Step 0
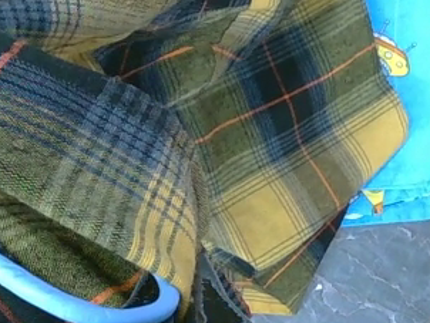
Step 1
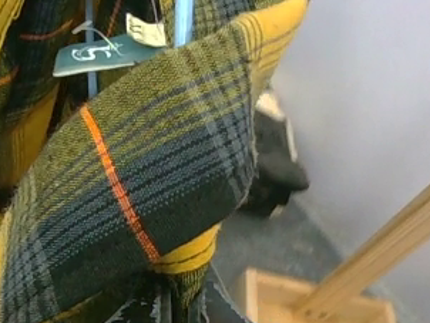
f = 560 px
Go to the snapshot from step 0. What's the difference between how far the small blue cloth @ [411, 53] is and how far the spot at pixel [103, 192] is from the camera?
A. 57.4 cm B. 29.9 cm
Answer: B
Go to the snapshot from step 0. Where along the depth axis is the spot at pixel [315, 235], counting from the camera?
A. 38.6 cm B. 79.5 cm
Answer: A
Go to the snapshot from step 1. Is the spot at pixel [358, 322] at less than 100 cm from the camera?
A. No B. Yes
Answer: B
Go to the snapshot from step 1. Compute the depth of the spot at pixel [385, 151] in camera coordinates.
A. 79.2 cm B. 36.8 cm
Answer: A
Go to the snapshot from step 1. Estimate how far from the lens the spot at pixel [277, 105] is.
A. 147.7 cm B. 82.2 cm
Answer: B
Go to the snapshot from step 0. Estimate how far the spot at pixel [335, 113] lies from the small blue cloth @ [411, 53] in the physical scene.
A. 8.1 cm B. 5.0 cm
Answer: A
